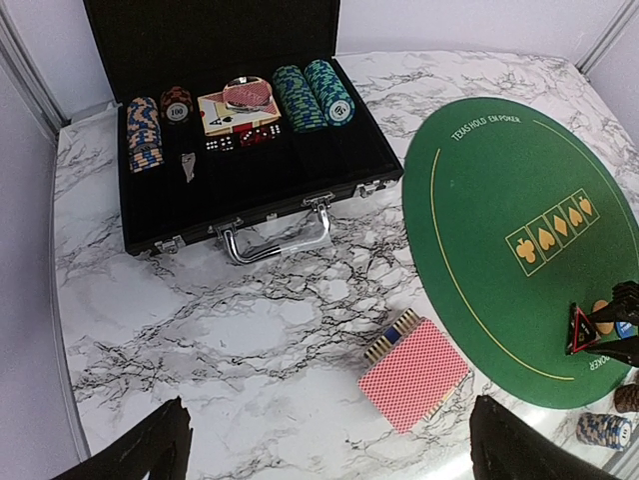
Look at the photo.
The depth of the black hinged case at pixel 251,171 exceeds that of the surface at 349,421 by 6.6 cm.
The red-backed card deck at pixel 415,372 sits 27.0 cm from the camera.
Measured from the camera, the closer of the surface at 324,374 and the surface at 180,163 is the surface at 324,374.
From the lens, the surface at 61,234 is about 30.8 cm away.
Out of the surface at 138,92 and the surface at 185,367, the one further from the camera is the surface at 138,92.
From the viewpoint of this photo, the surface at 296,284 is 32.4 cm away.
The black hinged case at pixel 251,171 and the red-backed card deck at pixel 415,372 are 25.7 cm apart.
